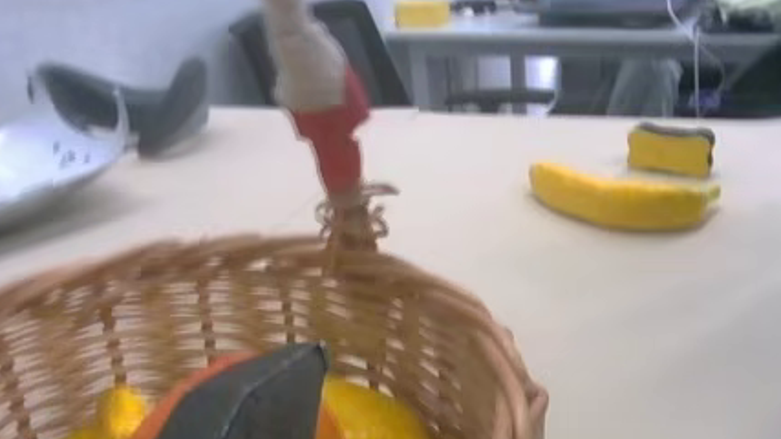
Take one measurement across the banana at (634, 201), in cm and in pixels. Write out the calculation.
Real span ≈ 13.7 cm
Edges: (533, 188), (709, 212)
Span in the image = √((709 − 533)² + (212 − 188)²) = 178 px
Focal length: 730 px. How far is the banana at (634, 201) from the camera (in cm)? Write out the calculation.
Distance = focal length × real span / span in the image = 730 × 13.7 / 178 = 56.2 cm
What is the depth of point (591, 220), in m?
0.546
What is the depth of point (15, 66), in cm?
71.0
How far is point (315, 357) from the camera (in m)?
0.100
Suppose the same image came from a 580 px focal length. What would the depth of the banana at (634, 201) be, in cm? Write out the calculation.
Distance = focal length × real span / span in the image = 580 × 13.7 / 178 = 44.6 cm
